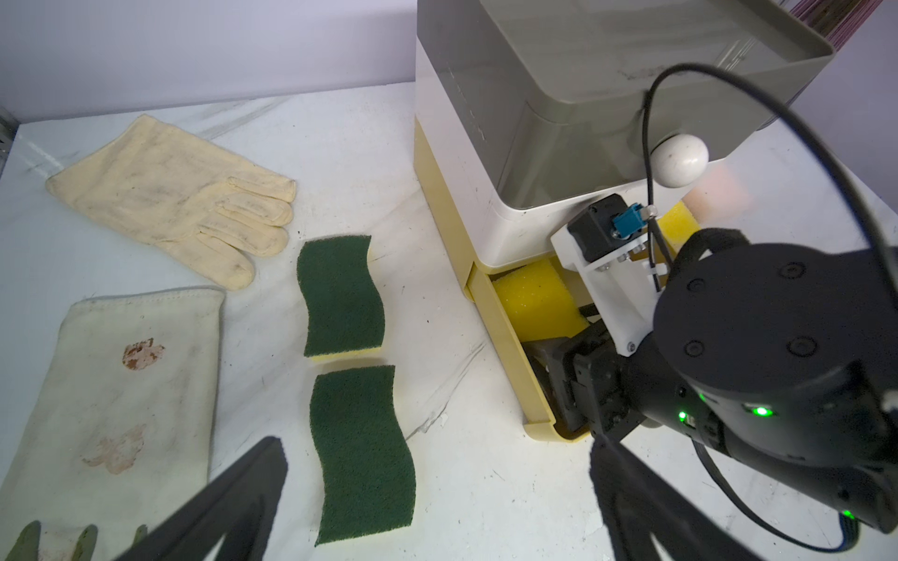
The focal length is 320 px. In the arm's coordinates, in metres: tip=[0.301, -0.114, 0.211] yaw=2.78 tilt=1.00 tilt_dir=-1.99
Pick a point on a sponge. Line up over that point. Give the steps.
Sponge: at (357, 435)
Where the gripper would land: (422, 465)
Gap right in the image ~ -0.052 m
Gap up in the image ~ 0.020 m
Image right, in the arm's axes = (cos(yaw), sin(yaw)) = (cos(2.78), sin(2.78)) = (-0.935, 0.354)
Image up, in the arm's axes = (-sin(yaw), cos(yaw)) = (-0.354, -0.935)
Move = gap right * image right + gap up * image up = -0.052 * (-0.935, 0.354) + 0.020 * (-0.354, -0.935) = (0.042, -0.037) m
Target = tip + move = (0.301, -0.114) + (0.042, -0.037) = (0.343, -0.151) m
Length of the move = sqrt(0.042**2 + (-0.037)**2) = 0.056 m
Lined up before moving (within 0.02 m)? 0.056 >= 0.02, so no
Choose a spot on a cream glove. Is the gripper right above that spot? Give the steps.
Cream glove: at (160, 185)
Where the gripper would land: (422, 465)
Gap right in the image ~ -0.298 m
Gap up in the image ~ 0.255 m
Image right, in the arm's axes = (cos(yaw), sin(yaw)) = (cos(2.78), sin(2.78)) = (-0.935, 0.354)
Image up, in the arm's axes = (-sin(yaw), cos(yaw)) = (-0.354, -0.935)
Move = gap right * image right + gap up * image up = -0.298 * (-0.935, 0.354) + 0.255 * (-0.354, -0.935) = (0.188, -0.344) m
Target = tip + move = (0.301, -0.114) + (0.188, -0.344) = (0.489, -0.458) m
Length of the move = sqrt(0.188**2 + (-0.344)**2) = 0.392 m
Lined up (within 0.02 m)? 0.392 >= 0.02, so no
